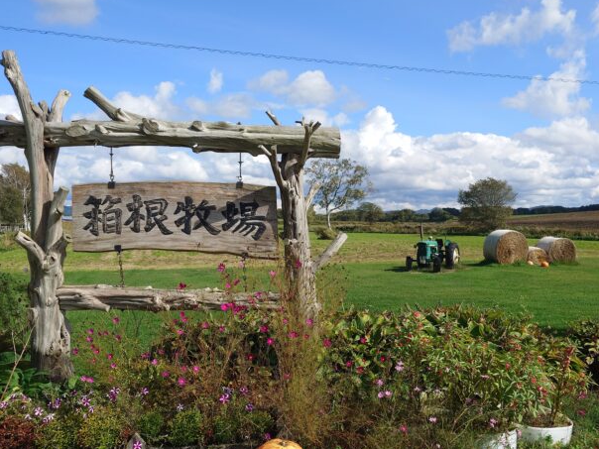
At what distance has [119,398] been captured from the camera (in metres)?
4.48

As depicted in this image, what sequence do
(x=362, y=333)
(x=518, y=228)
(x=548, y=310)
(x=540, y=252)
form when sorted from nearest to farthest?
(x=362, y=333) → (x=548, y=310) → (x=540, y=252) → (x=518, y=228)

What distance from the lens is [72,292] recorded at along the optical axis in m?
6.09

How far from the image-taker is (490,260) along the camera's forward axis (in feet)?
77.7

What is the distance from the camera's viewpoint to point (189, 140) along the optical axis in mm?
6132

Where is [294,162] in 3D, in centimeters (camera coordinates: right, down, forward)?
(-5, -67, 610)

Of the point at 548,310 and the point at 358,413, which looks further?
the point at 548,310

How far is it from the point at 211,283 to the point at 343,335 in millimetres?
11757

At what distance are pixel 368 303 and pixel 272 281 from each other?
707 cm

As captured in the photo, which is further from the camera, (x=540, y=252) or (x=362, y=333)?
(x=540, y=252)

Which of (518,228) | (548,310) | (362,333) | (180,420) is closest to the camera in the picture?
(180,420)

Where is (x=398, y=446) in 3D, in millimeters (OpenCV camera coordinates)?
(736, 1658, 4068)

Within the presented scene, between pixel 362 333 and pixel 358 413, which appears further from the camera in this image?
pixel 362 333

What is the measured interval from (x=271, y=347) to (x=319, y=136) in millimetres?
2282

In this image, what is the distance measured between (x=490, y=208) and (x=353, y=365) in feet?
144

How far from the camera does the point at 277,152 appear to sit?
6.07 metres

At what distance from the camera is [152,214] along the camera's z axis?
623 cm

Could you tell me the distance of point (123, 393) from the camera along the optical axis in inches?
180

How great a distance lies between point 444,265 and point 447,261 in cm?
71

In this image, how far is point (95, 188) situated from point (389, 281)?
12224 millimetres

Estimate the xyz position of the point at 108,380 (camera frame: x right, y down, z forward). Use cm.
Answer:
(-160, 131, 476)

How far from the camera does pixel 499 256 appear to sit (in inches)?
912

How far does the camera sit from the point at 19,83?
6.18 meters
